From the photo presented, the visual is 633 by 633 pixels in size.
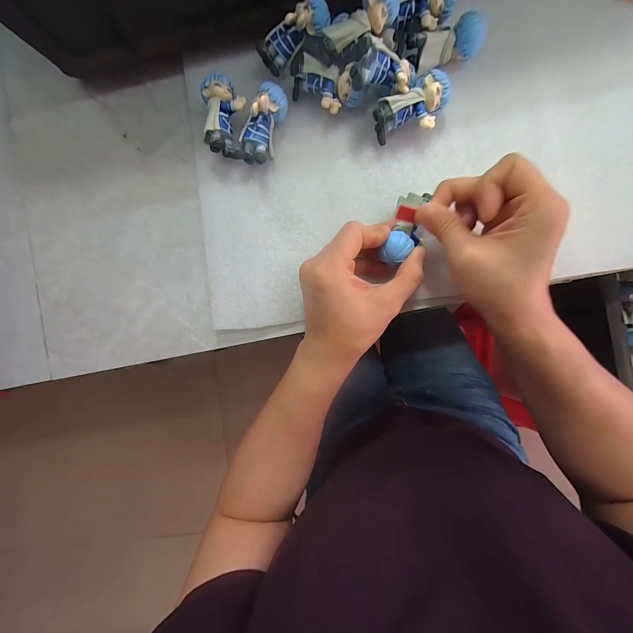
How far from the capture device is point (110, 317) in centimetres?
26.8

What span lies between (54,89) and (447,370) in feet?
1.833

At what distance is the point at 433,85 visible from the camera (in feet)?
0.730

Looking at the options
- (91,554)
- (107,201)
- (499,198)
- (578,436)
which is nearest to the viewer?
(499,198)

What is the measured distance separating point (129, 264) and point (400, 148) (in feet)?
0.867

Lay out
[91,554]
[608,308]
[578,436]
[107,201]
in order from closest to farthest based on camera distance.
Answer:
[578,436] < [107,201] < [608,308] < [91,554]

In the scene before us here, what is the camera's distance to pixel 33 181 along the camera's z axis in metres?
0.284

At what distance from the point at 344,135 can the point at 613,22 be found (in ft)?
0.760

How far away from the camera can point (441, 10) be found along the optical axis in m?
0.231

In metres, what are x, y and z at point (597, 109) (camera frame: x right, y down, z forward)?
(0.229, -0.169, 0.235)

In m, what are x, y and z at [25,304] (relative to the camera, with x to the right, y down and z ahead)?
(-0.308, -0.012, 0.306)

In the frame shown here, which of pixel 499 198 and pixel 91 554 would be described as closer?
pixel 499 198

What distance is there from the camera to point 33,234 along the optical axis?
27.9cm

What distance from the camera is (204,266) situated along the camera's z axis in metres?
0.256

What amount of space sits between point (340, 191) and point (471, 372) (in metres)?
0.338

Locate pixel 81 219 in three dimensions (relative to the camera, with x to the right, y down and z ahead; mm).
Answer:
(-222, -92, 274)

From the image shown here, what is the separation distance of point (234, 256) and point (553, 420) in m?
0.289

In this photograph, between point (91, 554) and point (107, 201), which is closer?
point (107, 201)

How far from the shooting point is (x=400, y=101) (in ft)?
0.728

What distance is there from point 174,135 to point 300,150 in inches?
4.70

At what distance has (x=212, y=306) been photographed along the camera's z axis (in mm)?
250

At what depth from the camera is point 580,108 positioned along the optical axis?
0.237 meters

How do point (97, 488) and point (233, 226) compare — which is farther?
point (97, 488)
